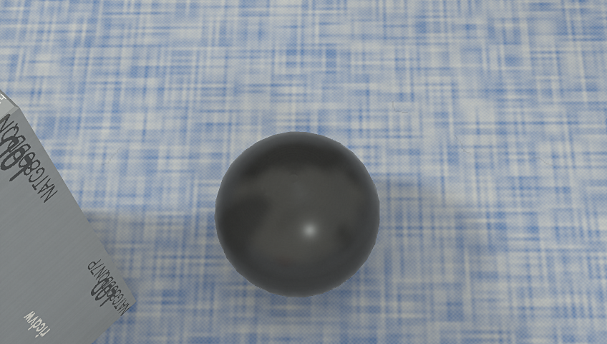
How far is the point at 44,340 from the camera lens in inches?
14.73

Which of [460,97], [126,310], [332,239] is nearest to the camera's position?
[332,239]

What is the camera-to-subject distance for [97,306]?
391 millimetres

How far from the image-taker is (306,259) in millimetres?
368

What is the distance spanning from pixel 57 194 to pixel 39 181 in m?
0.014

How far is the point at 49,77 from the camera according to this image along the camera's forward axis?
0.470 meters

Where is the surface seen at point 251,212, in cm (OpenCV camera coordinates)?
(-1.9, 1.5, 36.9)

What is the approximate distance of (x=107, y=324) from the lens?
0.410 meters

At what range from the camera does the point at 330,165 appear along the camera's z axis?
0.374 metres

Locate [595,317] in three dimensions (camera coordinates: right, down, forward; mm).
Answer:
(121, 60, 408)

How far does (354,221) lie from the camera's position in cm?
37.3

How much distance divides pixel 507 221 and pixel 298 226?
0.111 metres

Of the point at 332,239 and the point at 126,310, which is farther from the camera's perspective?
the point at 126,310

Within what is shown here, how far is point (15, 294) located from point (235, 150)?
142 millimetres

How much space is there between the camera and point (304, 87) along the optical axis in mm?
462

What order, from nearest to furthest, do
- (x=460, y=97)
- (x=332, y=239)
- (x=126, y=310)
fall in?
(x=332, y=239) < (x=126, y=310) < (x=460, y=97)

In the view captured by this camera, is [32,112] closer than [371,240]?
No

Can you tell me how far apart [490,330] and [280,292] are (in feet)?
0.300

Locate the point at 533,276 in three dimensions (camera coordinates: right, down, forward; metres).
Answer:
(0.098, 0.044, 0.417)

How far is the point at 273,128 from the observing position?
0.453 m

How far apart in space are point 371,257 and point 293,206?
7.2 centimetres

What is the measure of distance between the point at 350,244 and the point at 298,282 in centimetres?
2.5
